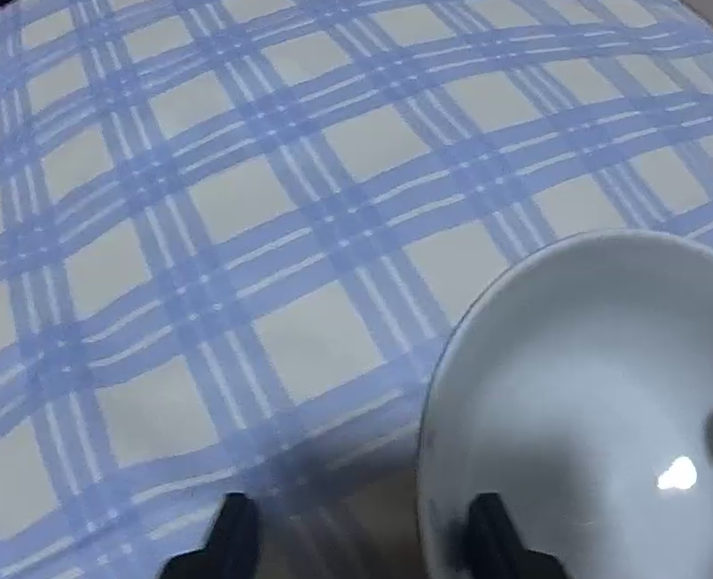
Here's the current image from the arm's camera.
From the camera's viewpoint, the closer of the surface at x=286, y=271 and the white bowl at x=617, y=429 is the white bowl at x=617, y=429.
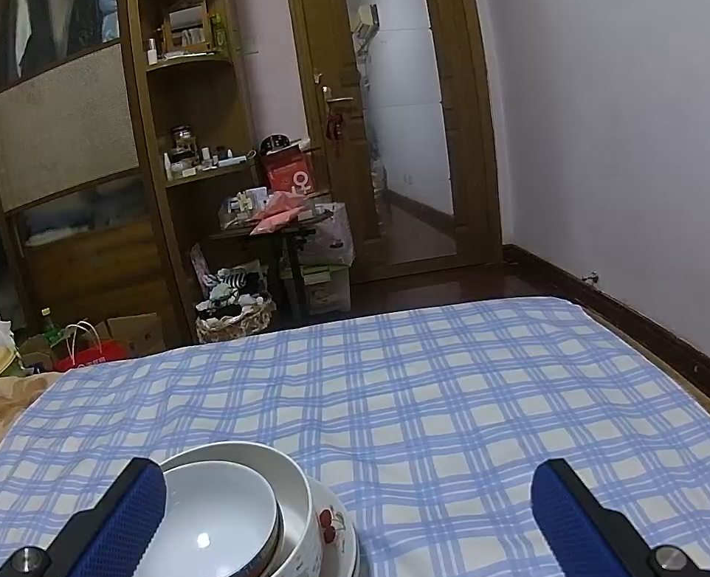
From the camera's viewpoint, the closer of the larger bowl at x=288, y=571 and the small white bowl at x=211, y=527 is the larger bowl.
